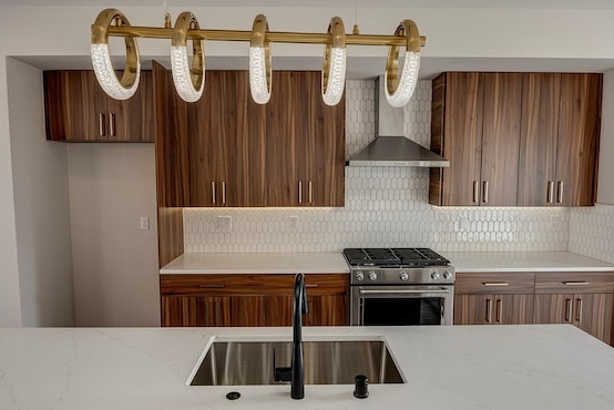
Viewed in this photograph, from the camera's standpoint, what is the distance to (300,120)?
3.40m

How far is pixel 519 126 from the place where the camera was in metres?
3.42

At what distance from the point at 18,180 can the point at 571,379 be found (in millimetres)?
3459

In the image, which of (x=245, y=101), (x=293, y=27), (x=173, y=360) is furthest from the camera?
(x=245, y=101)

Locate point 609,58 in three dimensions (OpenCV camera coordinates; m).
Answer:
(2.18, -1.06, 2.94)

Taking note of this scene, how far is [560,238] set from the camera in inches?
150

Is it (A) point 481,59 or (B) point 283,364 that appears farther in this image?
(A) point 481,59

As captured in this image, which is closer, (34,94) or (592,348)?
(592,348)

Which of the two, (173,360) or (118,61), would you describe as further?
(118,61)

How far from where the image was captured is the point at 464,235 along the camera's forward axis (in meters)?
3.79

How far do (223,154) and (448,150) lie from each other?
6.15 feet

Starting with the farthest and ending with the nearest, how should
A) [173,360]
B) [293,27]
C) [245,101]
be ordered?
[245,101], [293,27], [173,360]

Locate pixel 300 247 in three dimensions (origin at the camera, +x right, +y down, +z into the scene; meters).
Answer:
(-0.06, 0.39, 3.77)

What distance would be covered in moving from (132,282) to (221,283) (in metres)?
1.11

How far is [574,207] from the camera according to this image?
3.70m

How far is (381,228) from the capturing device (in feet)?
12.4

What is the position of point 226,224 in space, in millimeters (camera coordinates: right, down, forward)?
(-732, 178, 3740)

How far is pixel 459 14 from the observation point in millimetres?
2883

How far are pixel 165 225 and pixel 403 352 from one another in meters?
2.27

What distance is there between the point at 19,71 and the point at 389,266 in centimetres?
306

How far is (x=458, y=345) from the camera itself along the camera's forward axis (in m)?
1.68

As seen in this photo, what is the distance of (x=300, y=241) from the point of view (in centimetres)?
377

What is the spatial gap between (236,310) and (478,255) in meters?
2.17
